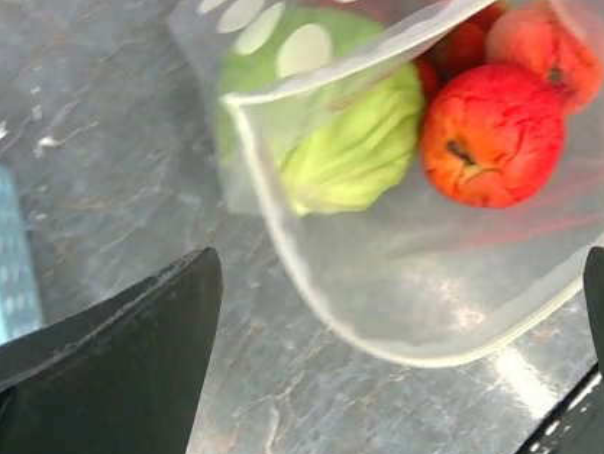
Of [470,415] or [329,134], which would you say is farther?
[470,415]

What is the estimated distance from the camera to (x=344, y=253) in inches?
14.82

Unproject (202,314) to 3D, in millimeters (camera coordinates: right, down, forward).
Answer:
(-20, 18, 141)

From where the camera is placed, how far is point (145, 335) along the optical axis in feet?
0.37

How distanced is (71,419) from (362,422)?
0.32 metres

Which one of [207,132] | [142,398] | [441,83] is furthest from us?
[207,132]

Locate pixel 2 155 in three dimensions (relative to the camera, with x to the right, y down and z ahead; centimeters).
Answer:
(-16.4, -4.1, 37.9)

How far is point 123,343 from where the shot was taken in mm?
105

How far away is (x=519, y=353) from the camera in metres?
0.40

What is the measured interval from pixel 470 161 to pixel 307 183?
0.239ft

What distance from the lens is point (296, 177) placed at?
27.4 centimetres

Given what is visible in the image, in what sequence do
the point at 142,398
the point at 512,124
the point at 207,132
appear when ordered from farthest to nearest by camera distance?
1. the point at 207,132
2. the point at 512,124
3. the point at 142,398

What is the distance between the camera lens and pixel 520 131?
26.0cm

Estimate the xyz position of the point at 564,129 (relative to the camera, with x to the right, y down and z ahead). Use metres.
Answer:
(0.121, -0.045, 0.273)

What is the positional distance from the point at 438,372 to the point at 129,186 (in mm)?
216

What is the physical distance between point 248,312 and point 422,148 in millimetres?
157

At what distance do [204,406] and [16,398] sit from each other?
0.31m

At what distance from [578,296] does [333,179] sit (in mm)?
220

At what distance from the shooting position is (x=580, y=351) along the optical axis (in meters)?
0.40

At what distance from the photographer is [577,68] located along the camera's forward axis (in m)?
0.29

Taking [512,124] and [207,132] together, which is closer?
[512,124]

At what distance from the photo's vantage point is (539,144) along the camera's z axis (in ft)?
0.86

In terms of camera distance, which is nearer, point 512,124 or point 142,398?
point 142,398
